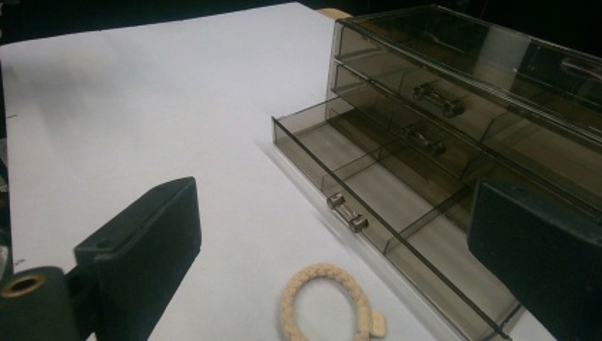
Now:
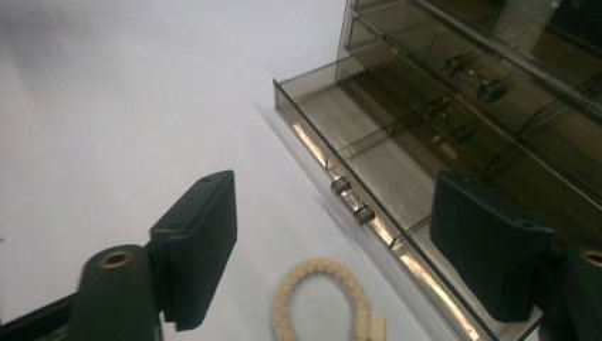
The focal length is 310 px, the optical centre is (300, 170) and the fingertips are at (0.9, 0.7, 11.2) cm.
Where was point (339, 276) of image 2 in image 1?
[339, 278]
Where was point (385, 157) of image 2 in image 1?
[373, 179]
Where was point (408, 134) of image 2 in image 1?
[393, 158]
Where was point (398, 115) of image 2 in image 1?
[382, 142]
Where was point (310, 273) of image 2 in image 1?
[312, 277]
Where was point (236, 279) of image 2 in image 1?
[243, 285]
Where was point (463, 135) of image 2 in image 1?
[438, 149]
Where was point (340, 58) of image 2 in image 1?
[328, 99]
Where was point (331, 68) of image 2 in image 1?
[321, 108]
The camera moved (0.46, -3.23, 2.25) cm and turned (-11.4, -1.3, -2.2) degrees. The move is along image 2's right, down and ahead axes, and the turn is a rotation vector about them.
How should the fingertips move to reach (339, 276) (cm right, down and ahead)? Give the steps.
Match in image 1: (339, 278)
Lens distortion: small
With the camera's turn undone = (339, 278) rotated by (11.4, 1.3, 2.2) degrees = (341, 214)
Parallax in y = 214 - 276 = -62 px
Pixels from centre = 214 - 170 = 44 px
Depth = (focal length * move down - pixels from centre * move ahead) / parallax = (310 * (-3.23) - 44 * 2.25) / (-62) = (-1001.3 - 99) / (-62) = -1100.3 / (-62) = 17.7 cm
Right of the camera = (x - centre x) * depth / focal length = (339 - 300) * 17.7 / 310 = 2.2 cm
Down from the camera = (y - centre y) * depth / focal length = (276 - 170) * 17.7 / 310 = 6.1 cm
From the fingertips = (right, down, depth) - fingertips = (2.2, 6.1, 17.7) - (0.9, 0.7, 11.2) = (1.3, 5.4, 6.5) cm
Between the fingers? no
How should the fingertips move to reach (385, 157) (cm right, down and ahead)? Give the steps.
Match in image 1: (373, 179)
Lens distortion: small
With the camera's turn undone = (373, 179) rotated by (11.4, 1.3, 2.2) degrees = (382, 120)
Parallax in y = 120 - 157 = -37 px
Pixels from centre = 120 - 170 = -50 px
Depth = (focal length * move down - pixels from centre * move ahead) / parallax = (310 * (-3.23) - (-50) * 2.25) / (-37) = (-1001.3 - (-112.5)) / (-37) = -888.8 / (-37) = 24.0 cm
Right of the camera = (x - centre x) * depth / focal length = (385 - 300) * 24.0 / 310 = 6.6 cm
Down from the camera = (y - centre y) * depth / focal length = (157 - 170) * 24.0 / 310 = -1.0 cm
From the fingertips = (right, down, depth) - fingertips = (6.6, -1.0, 24.0) - (0.9, 0.7, 11.2) = (5.7, -1.7, 12.8) cm
Between the fingers? no
